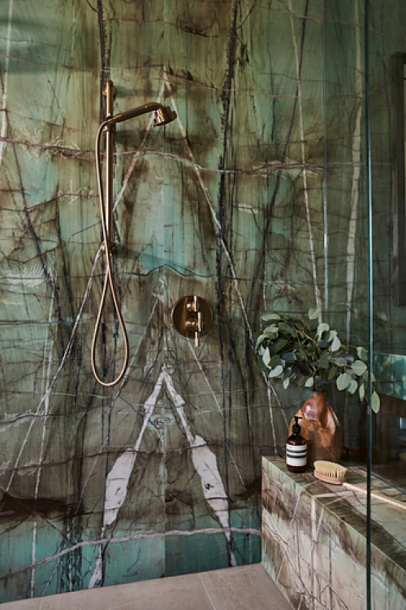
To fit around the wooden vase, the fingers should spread 0.6 ft.
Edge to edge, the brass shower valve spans 0.5 ft.
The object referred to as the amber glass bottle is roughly 0.7 ft long.
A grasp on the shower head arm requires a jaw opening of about 0.1 ft.
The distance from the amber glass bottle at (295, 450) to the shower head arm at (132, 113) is 4.6 ft.
